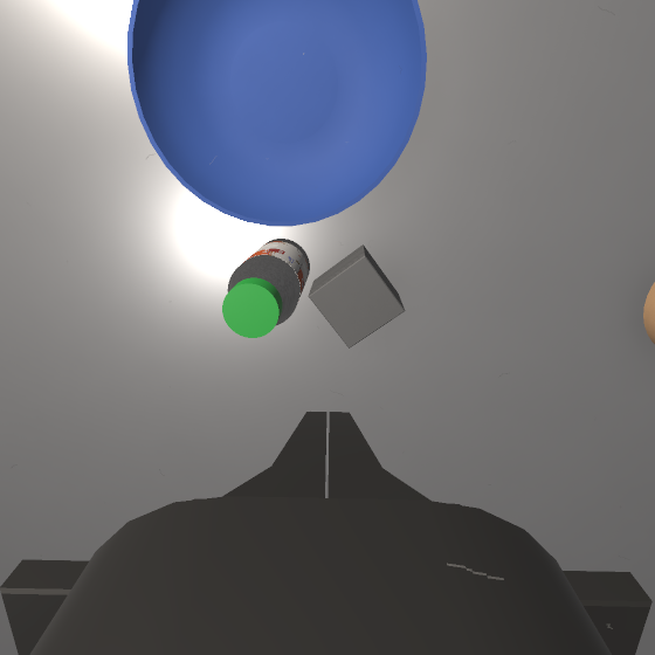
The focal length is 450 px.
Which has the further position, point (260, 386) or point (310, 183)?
point (260, 386)

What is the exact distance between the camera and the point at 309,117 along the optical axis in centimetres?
30.4

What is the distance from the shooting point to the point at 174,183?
1.070 ft

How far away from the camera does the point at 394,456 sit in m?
0.40

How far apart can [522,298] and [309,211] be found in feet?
0.58

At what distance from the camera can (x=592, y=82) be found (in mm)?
292

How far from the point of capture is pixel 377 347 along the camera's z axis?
0.36 m

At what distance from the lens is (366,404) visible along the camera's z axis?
37.9cm

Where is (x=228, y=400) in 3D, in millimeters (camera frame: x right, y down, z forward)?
(-85, 63, 384)

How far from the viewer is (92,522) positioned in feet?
1.43

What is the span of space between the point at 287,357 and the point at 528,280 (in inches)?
7.76

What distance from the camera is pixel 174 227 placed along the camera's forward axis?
1.105 ft

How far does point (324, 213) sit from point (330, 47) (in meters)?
0.11

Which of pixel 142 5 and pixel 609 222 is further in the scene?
pixel 609 222

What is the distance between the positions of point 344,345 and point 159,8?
0.25 metres

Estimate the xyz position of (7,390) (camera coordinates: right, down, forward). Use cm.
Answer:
(-28.1, 5.5, 39.1)

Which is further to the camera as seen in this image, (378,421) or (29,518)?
(29,518)
